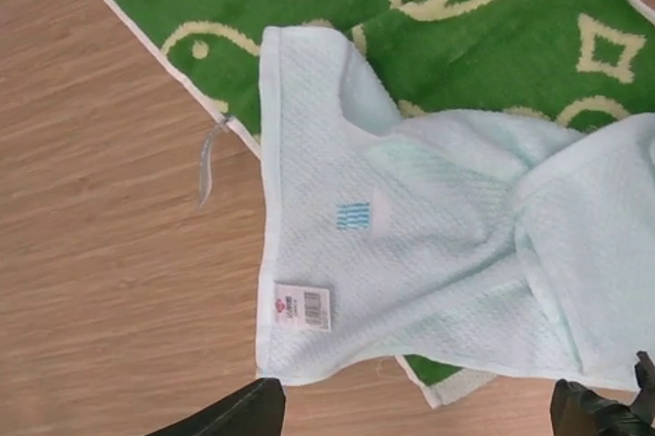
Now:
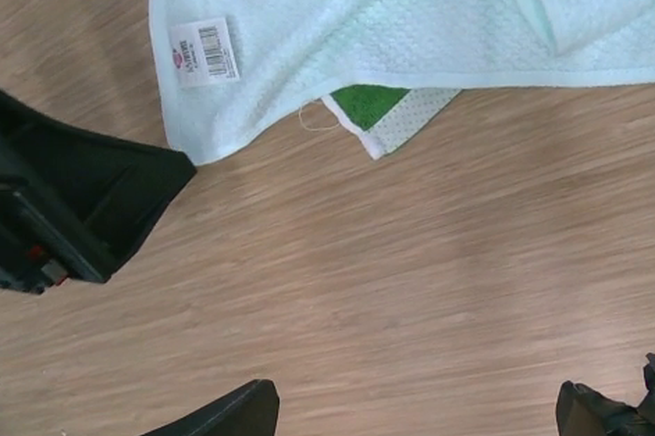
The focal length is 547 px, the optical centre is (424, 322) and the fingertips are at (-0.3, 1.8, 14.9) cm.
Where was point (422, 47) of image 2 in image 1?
[481, 341]
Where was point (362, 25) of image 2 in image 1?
[437, 316]
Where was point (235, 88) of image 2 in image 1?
[325, 336]
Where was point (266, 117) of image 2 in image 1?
[346, 360]
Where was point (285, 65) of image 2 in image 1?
[371, 329]
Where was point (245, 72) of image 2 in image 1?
[337, 327]
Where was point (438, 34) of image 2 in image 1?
[495, 336]
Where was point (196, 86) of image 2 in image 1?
[292, 328]
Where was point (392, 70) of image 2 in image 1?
[457, 353]
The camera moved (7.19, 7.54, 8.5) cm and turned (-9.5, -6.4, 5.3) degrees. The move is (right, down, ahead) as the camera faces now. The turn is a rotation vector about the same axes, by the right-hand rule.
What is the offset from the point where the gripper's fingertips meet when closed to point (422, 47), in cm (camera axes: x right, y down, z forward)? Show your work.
Same point in image 1: (481, 341)
Lens distortion: small
Corrected for the turn = (481, 341) rotated by (9.5, 6.4, -5.3) degrees = (542, 241)
Disparity in y = 241 − 47 = 194 px
Pixels from centre = 241 − 322 = -81 px
Depth = (focal length × move down − pixels from centre × move ahead) / disparity = (547 × 7.54 − (-81) × 8.5) / 194 = (4124.38 − (-688.5)) / 194 = 4812.88 / 194 = 24.8 cm
Right of the camera = (x − centre x) × depth / focal length = (422 − 424) × 24.8 / 547 = -0.1 cm
Down from the camera = (y − centre y) × depth / focal length = (47 − 322) × 24.8 / 547 = -12.5 cm
From the fingertips = (right, down, depth) − fingertips = (-0.1, -12.5, 24.8) − (-0.3, 1.8, 14.9) = (0.2, -14.3, 9.9) cm
Would closing now pinch that exact spot? no
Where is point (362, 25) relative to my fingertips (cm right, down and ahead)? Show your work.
Same point in image 1: (437, 316)
Lens distortion: small
Corrected for the turn = (437, 316) rotated by (9.5, 6.4, -5.3) degrees = (494, 220)
Disparity in y = 220 − 25 = 195 px
Pixels from centre = 220 − 322 = -102 px
Depth = (focal length × move down − pixels from centre × move ahead) / disparity = (547 × 7.54 − (-102) × 8.5) / 195 = (4124.38 − (-867)) / 195 = 4991.38 / 195 = 25.6 cm
Right of the camera ≈ -3.0 cm
Down from the camera ≈ -14.1 cm
From the fingertips = (right, down, depth) − fingertips = (-3.0, -14.1, 25.6) − (-0.3, 1.8, 14.9) = (-2.7, -15.9, 10.7) cm
Would closing now pinch that exact spot? no
